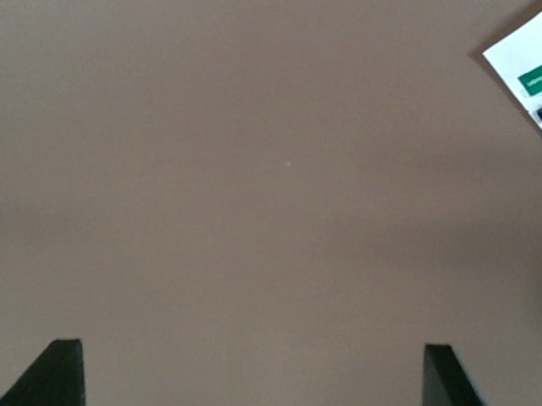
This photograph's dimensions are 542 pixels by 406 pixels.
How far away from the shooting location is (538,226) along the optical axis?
572mm

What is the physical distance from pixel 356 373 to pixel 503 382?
16.1 cm

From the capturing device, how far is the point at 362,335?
619 millimetres

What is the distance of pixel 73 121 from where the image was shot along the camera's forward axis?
1.823 feet

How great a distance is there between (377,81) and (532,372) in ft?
1.182

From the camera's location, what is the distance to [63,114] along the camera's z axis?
55.3cm

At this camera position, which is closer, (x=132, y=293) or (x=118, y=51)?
(x=118, y=51)

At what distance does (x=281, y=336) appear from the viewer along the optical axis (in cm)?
62.3

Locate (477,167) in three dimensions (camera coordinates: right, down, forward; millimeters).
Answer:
(201, -34, 555)

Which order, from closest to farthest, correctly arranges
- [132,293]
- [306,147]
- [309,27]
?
[309,27]
[306,147]
[132,293]

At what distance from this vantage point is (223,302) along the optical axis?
0.612m

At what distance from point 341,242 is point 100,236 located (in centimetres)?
24.1

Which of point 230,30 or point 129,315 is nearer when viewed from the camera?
point 230,30

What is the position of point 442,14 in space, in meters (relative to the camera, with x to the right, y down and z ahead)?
(0.157, -0.173, 0.508)

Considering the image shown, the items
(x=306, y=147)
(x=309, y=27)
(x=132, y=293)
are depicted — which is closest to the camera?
(x=309, y=27)

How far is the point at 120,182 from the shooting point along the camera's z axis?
574mm

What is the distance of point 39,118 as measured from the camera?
1.824 ft

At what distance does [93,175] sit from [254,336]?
235 millimetres

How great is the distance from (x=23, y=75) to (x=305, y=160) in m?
0.278

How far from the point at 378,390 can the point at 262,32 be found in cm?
39.8

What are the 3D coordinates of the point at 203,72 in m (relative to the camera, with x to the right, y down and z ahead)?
(-0.062, -0.123, 0.535)

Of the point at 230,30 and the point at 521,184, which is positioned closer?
the point at 230,30

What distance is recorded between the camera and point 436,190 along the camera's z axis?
564 mm
